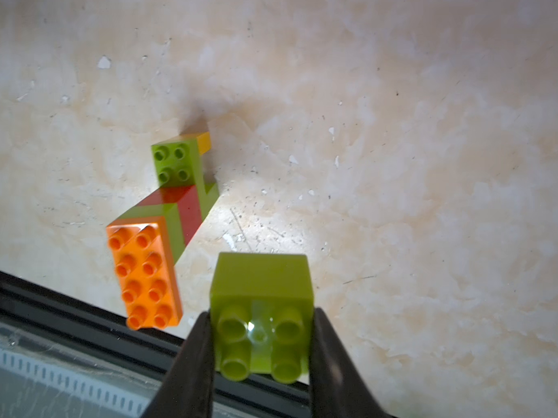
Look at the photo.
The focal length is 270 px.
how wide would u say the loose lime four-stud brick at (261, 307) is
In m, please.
0.031 m
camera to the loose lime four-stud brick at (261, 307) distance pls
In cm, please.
8.3 cm
